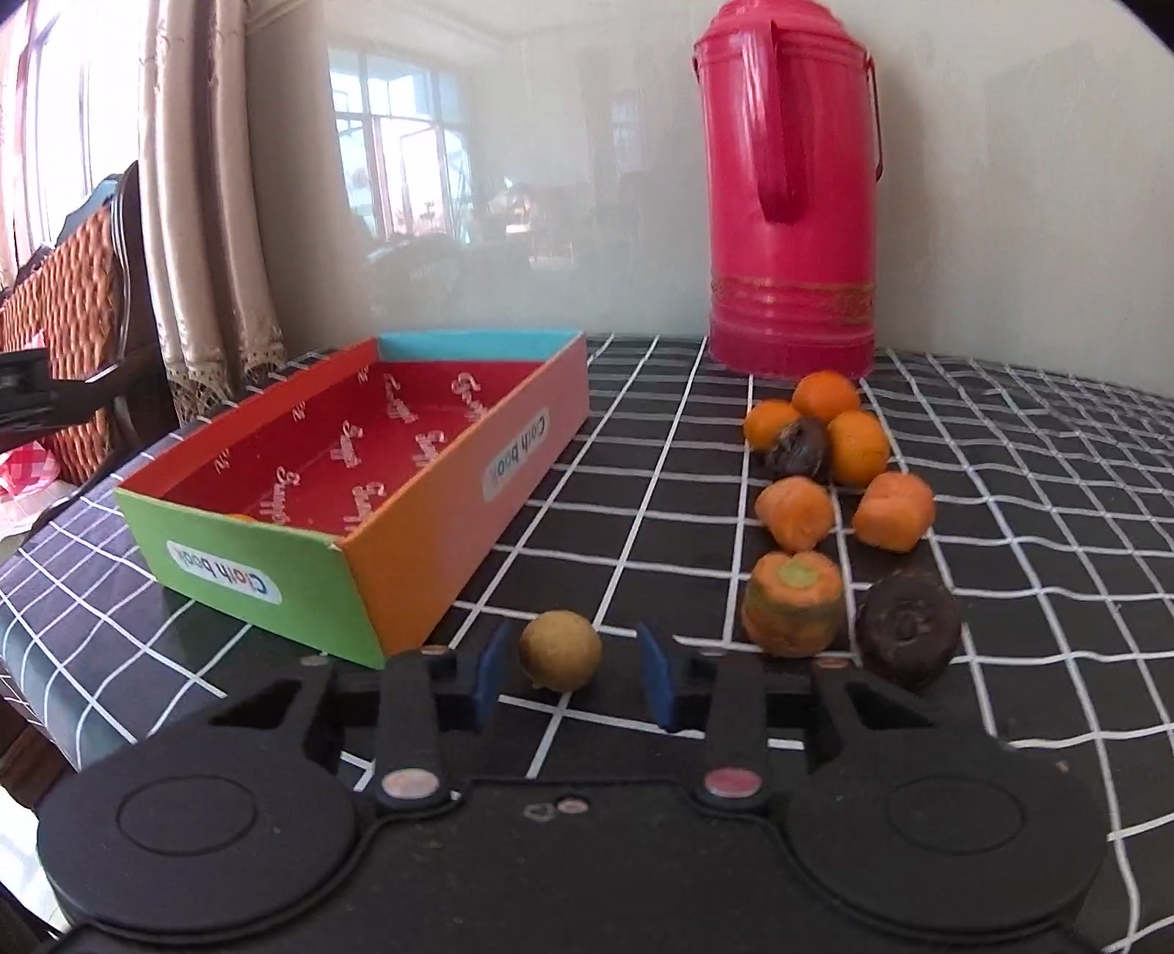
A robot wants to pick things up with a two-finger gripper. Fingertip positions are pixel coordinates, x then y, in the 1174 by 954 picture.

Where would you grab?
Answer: [[812, 500], [972, 561]]

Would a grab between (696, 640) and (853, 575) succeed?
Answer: Yes

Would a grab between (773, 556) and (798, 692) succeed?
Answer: Yes

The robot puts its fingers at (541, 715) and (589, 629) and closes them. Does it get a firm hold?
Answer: Yes

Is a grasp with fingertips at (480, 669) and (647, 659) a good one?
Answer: Yes

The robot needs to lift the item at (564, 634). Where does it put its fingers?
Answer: [[473, 681], [651, 649]]

